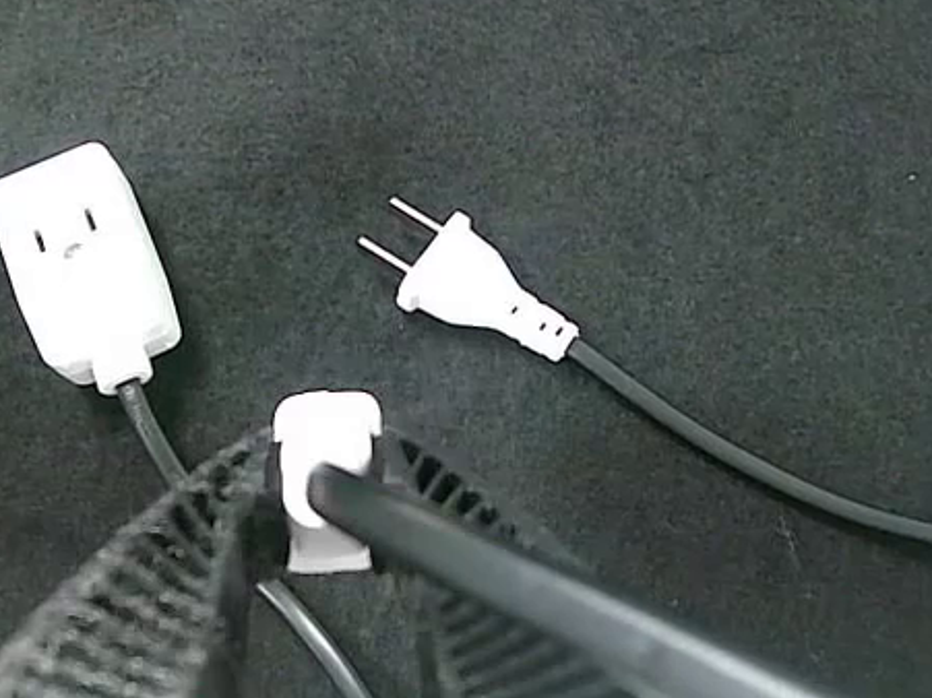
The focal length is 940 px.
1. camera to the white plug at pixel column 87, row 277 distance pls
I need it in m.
0.20
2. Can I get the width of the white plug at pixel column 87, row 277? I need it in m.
0.03
